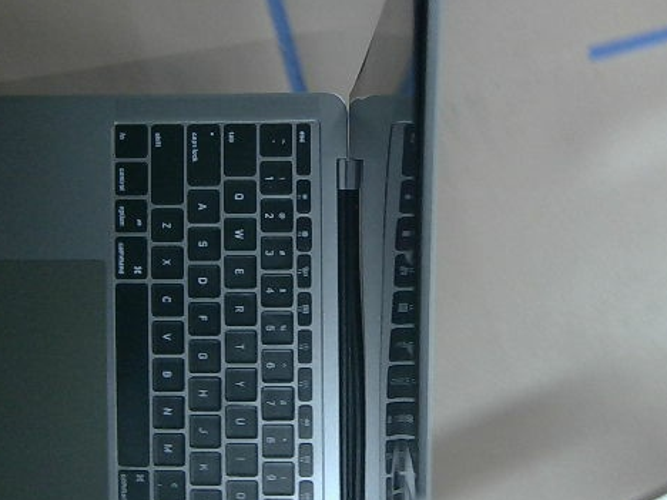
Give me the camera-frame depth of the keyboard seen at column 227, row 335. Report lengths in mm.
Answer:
369
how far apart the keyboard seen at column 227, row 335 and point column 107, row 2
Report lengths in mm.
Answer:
196
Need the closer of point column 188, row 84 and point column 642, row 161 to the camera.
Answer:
point column 188, row 84
